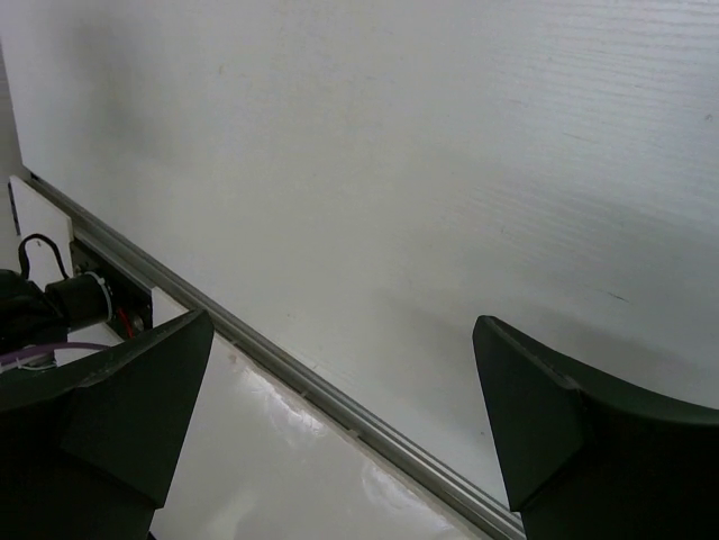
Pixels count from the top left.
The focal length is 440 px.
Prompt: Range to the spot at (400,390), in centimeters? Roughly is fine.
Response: About 30 centimeters.

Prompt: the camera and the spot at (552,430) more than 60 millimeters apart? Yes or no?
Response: Yes

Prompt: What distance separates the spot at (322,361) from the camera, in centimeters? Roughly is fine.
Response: About 34 centimeters from the camera.

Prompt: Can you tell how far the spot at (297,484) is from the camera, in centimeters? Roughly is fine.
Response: The camera is 41 centimeters from the spot at (297,484).

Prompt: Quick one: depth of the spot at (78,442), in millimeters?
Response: The spot at (78,442) sits about 80 millimeters away.

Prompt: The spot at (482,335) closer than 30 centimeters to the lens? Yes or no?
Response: Yes

